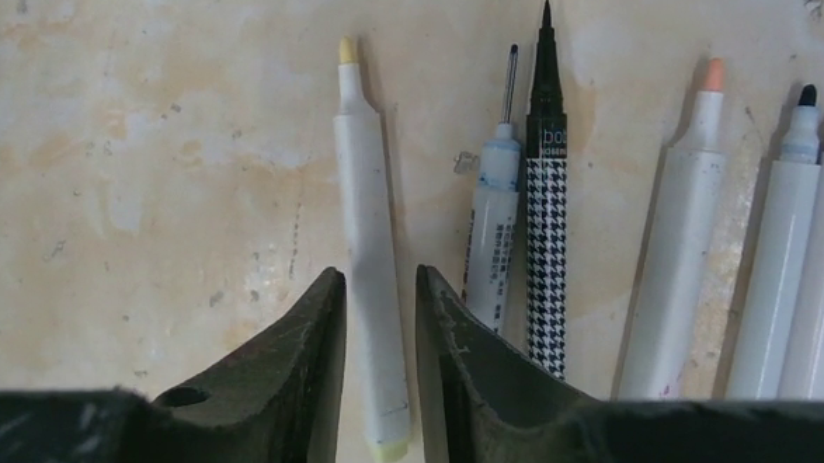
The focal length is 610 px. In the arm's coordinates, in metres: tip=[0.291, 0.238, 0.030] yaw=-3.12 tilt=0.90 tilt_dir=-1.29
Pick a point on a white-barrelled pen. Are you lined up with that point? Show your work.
White-barrelled pen: pixel (374, 310)
Where the gripper would land if it went straight down: (393, 277)
Error right in the picture: about -0.005 m
Error up in the picture: about -0.009 m
Picture right, in the arm's axes = (cos(yaw), sin(yaw)) = (cos(-3.12), sin(-3.12)) = (-1.000, -0.022)
Picture up, in the arm's axes = (-sin(yaw), cos(yaw)) = (0.022, -1.000)
Move = error right * picture right + error up * picture up = -0.005 * (-1.000, -0.022) + (-0.009) * (0.022, -1.000) = (0.005, 0.009) m
Target = tip + move = (0.291, 0.238) + (0.005, 0.009) = (0.296, 0.247) m
Length of the move = sqrt(0.005^2 + 0.009^2) = 0.010 m
Lined up (within 0.02 m)? 0.010 < 0.02, so yes
